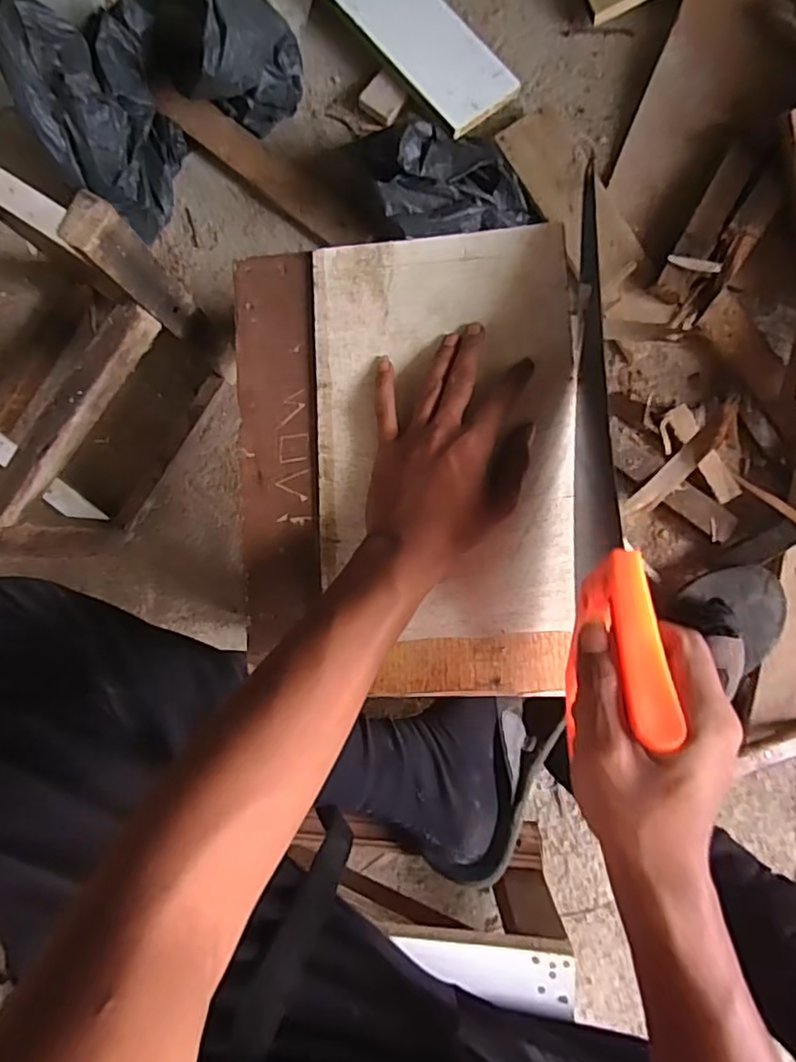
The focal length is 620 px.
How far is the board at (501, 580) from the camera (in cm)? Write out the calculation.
Edge pixels: (443, 237), (452, 697)
True size ≈ 33.2 cm
Size in pixels = √((452 - 443)² + (697 - 237)²) = 460 px
Depth = focal length · true size / size in pixels = 620 · 33.2 / 460 = 44.7 cm
